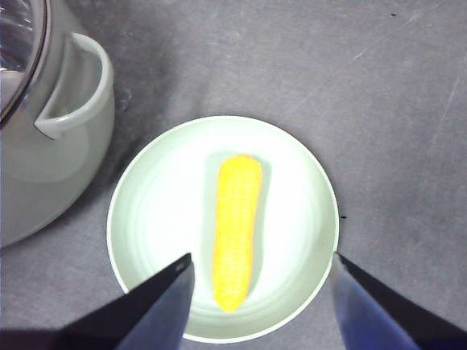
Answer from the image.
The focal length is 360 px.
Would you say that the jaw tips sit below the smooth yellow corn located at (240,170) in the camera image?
Yes.

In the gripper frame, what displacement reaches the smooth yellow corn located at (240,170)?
20 mm left, 25 mm down, 186 mm forward.

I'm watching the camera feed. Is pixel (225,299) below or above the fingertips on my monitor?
Below.

